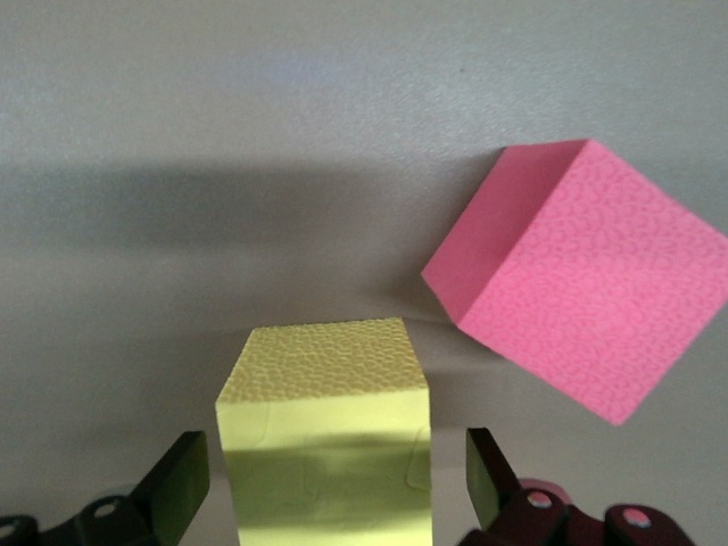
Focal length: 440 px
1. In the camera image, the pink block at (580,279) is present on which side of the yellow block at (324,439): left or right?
right
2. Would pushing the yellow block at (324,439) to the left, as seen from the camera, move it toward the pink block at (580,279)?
no
